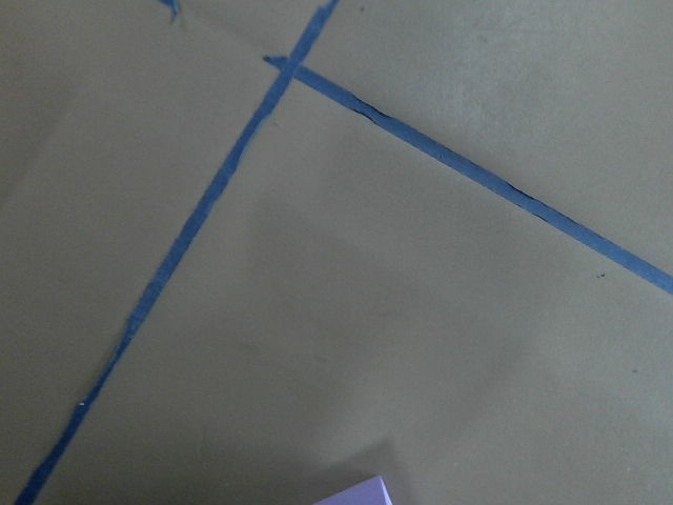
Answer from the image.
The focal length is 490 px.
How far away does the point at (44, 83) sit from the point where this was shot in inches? ~12.4 inches
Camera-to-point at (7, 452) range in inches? ~12.0 inches
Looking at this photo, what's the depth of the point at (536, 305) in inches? ~12.4 inches
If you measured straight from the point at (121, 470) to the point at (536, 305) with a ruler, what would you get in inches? ~11.2 inches
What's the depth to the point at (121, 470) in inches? ~12.0 inches
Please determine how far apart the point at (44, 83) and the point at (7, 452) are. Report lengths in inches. ~9.3 inches
